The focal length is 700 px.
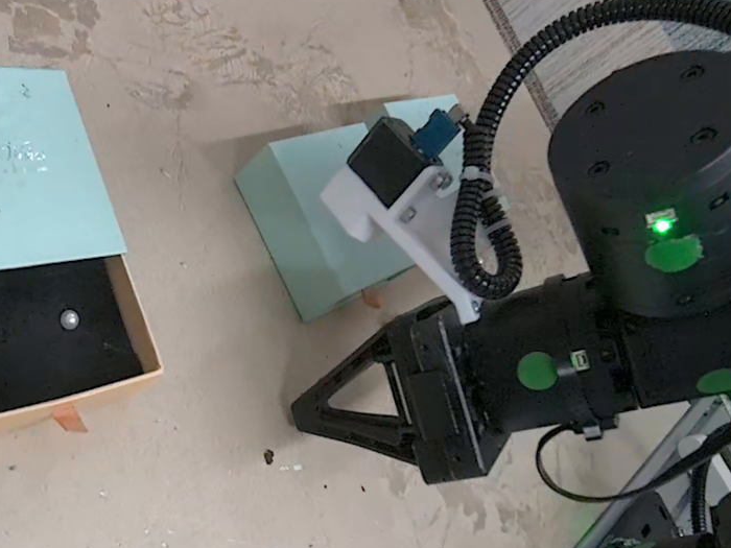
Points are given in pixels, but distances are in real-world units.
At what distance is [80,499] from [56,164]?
13.2cm

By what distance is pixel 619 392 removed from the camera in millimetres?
308

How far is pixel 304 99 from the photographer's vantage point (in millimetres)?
493

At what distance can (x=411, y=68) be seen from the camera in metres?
0.61

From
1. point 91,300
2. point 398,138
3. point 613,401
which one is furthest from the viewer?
point 398,138

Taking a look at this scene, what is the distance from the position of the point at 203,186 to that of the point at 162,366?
0.13 meters

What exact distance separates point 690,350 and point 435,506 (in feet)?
0.59

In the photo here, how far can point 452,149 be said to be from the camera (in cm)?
36.5

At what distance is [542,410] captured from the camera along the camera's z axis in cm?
31.7

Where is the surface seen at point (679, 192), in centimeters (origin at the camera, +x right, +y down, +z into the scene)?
(8.9, -2.0, 23.9)

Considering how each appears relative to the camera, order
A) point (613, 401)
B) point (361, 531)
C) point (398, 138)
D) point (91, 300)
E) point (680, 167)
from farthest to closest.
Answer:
1. point (361, 531)
2. point (398, 138)
3. point (613, 401)
4. point (91, 300)
5. point (680, 167)

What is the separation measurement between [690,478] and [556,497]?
0.603ft

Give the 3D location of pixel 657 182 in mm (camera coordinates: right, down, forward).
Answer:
(84, -24, 242)

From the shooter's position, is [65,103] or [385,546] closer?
[65,103]

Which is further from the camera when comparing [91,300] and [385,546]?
[385,546]

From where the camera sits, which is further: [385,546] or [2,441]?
[385,546]

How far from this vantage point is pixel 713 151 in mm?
237

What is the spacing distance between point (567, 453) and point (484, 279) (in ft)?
0.86

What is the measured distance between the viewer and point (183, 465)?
309 millimetres

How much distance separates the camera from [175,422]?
0.32m

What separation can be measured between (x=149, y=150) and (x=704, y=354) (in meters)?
0.27

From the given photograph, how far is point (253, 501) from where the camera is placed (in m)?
0.33

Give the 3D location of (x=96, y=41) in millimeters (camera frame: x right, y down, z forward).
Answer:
(-150, -120, 384)
